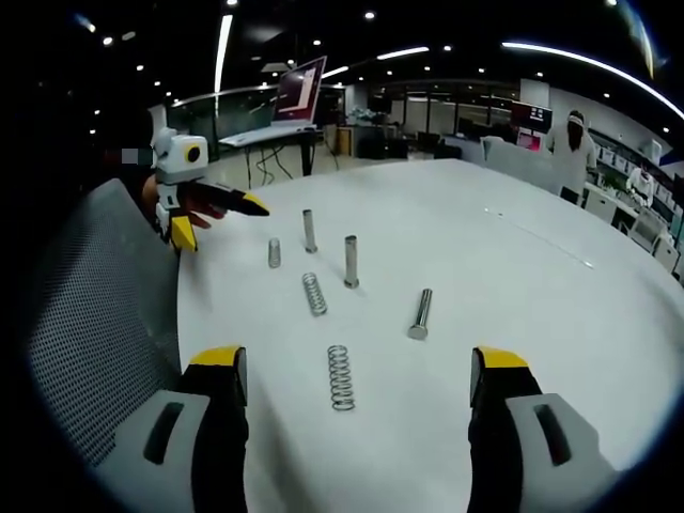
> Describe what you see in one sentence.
Small metal springs and headed metal pins are spread out on a white table, with another gripper at the left and a lab-like room with a laptop and people in the background.
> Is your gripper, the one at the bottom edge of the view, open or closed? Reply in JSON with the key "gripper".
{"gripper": "open"}
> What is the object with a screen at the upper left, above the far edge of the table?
An open laptop
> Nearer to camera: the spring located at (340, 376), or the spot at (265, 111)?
The spring located at (340, 376).
